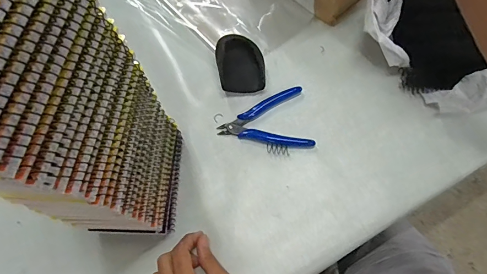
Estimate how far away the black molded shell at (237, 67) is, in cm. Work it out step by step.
Endpoints: (238, 34), (238, 93)
Physical size ≈ 8.2 cm
Size in pixels = 93 - 34 = 59 px
Focal length ≈ 340 px
Depth = focal length · physical size / size in pixels = 340 · 8.2 / 59 = 47.3 cm
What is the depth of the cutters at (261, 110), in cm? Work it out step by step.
Endpoints: (217, 127), (315, 145)
Physical size ≈ 13.0 cm
Size in pixels = √((315 - 217)² + (145 - 127)²) = 100 px
Depth = focal length · physical size / size in pixels = 340 · 13.0 / 100 = 44.2 cm
